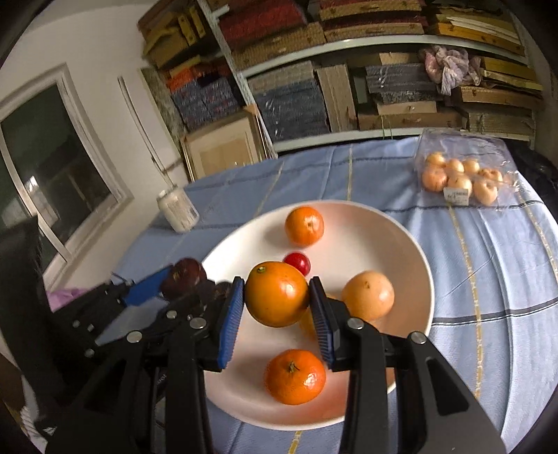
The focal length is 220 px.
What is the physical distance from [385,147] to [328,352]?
0.439 m

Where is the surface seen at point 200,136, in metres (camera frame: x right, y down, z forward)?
(-0.508, -0.630, 1.286)

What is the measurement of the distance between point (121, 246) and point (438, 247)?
1.420m

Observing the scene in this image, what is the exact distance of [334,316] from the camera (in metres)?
0.081

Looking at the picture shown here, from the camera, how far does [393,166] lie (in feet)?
1.103

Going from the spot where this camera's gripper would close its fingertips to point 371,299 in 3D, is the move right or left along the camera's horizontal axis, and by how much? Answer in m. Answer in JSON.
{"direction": "right", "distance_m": 0.074}

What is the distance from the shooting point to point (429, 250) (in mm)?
196

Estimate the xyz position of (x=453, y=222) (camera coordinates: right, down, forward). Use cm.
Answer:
(22.8, -0.9, 20.4)

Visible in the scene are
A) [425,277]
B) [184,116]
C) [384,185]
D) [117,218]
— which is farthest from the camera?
[184,116]

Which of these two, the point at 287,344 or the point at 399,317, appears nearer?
the point at 399,317

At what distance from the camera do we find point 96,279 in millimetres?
888

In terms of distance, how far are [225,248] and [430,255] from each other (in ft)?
0.830

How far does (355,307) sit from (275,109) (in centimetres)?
124.4

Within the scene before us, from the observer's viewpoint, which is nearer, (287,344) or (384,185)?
(287,344)

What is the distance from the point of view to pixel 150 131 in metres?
1.196

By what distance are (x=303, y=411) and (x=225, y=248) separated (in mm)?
215

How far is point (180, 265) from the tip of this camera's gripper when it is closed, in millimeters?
86

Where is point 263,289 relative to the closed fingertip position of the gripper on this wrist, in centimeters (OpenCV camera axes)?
(-0.7, -0.7, -2.6)

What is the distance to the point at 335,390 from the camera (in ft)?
0.407

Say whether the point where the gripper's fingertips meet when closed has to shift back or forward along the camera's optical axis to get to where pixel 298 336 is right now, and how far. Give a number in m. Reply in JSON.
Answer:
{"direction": "forward", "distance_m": 0.053}

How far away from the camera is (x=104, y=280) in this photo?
935mm

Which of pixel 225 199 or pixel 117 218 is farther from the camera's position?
pixel 117 218

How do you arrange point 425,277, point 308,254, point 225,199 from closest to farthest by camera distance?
point 425,277 → point 308,254 → point 225,199

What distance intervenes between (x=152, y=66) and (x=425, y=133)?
1769mm

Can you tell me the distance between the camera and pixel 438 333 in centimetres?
13.0

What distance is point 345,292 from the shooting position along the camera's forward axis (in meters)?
0.168

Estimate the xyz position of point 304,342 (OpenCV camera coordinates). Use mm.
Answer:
(26, 103, 175)
